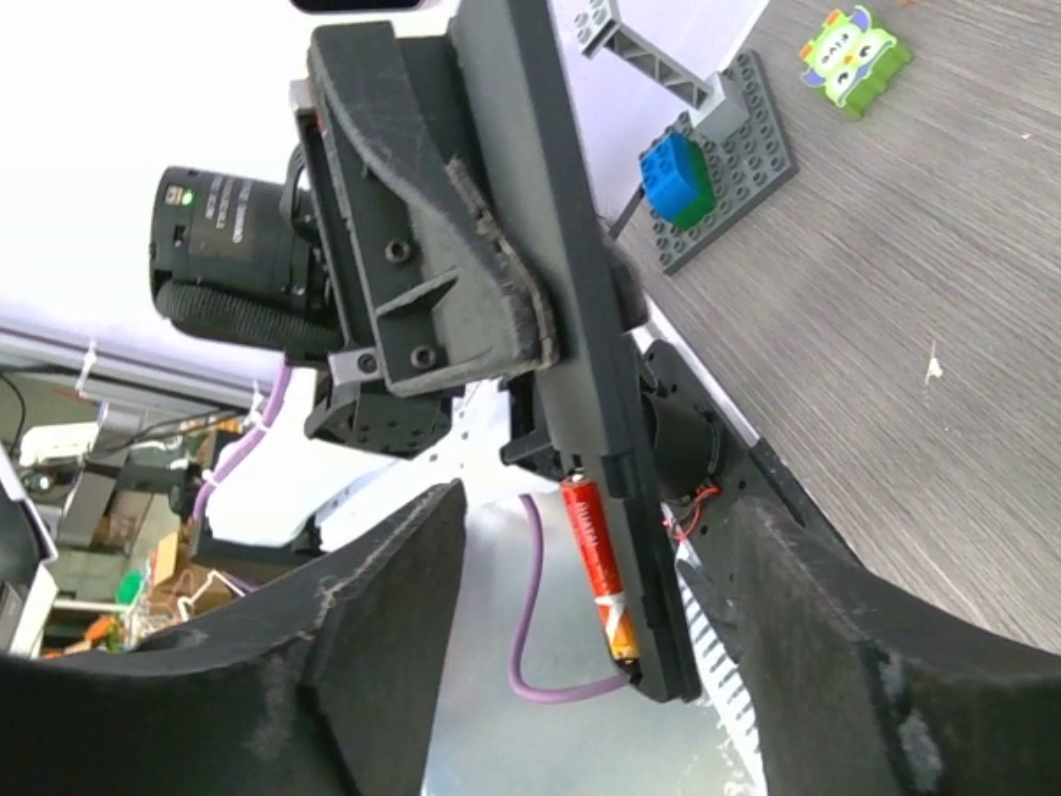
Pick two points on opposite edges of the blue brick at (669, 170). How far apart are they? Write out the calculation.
True span ≈ 5.8 cm
Edges: (663, 137), (678, 216)
Span in pixels = √((678 − 663)² + (216 − 137)²) = 80 px
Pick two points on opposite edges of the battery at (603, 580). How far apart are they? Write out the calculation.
True span ≈ 4.2 cm
Edges: (576, 475), (625, 660)
Span in pixels = √((625 − 576)² + (660 − 475)²) = 191 px
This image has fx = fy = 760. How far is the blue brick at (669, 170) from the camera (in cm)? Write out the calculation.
Depth = focal length × true span / span in pixels = 760 × 5.8 / 80 = 55.1 cm
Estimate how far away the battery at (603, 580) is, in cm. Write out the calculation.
Depth = focal length × true span / span in pixels = 760 × 4.2 / 191 = 16.7 cm
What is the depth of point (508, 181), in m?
0.158
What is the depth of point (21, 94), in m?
0.494
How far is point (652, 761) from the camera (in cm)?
48.3
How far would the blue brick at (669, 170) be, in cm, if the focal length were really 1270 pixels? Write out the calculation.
Depth = focal length × true span / span in pixels = 1270 × 5.8 / 80 = 92.1 cm
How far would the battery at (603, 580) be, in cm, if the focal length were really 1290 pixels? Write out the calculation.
Depth = focal length × true span / span in pixels = 1290 × 4.2 / 191 = 28.4 cm
